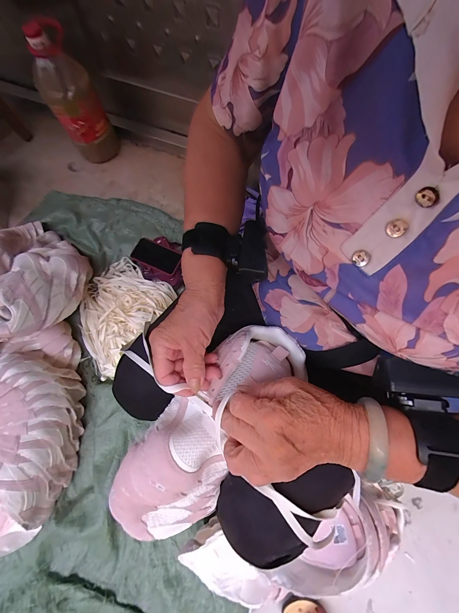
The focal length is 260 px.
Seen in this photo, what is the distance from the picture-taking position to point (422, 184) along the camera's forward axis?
15.8 centimetres

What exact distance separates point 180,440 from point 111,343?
1.719ft

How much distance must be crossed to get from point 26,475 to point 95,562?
0.905 ft

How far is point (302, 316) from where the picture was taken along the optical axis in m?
0.306

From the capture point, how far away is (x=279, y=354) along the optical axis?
0.318 m

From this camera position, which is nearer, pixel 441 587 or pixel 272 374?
pixel 272 374

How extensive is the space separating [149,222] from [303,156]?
2.617 feet

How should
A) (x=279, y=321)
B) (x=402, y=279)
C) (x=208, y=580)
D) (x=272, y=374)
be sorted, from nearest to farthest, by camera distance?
1. (x=402, y=279)
2. (x=272, y=374)
3. (x=279, y=321)
4. (x=208, y=580)

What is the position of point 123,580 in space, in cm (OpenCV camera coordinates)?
(-24.7, 63.2, 59.2)

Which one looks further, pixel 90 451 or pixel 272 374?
pixel 90 451

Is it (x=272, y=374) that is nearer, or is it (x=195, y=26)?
(x=272, y=374)

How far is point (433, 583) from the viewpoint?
601mm

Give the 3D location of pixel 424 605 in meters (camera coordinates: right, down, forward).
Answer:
(0.449, 0.687, 0.587)

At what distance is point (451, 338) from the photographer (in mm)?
174

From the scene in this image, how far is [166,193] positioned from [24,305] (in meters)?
0.613

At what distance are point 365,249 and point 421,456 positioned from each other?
6.39 inches

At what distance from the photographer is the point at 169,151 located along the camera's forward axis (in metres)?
1.051

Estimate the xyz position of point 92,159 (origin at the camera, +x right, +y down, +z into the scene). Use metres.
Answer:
(-0.536, -0.577, 1.003)

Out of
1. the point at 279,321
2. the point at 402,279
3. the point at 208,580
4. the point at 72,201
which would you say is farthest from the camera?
the point at 72,201

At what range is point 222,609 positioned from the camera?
57.1cm

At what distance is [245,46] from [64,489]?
0.904 m

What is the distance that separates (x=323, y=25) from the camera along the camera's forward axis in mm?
152

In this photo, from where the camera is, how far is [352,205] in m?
0.192
